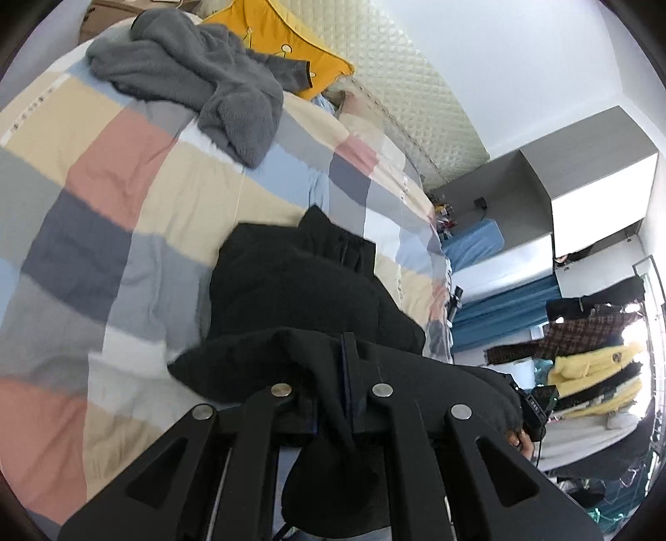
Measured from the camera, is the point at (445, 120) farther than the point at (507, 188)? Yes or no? No.
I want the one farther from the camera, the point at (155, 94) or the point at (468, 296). point at (468, 296)
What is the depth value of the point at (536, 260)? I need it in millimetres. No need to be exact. 1452
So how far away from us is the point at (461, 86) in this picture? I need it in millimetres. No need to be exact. 944
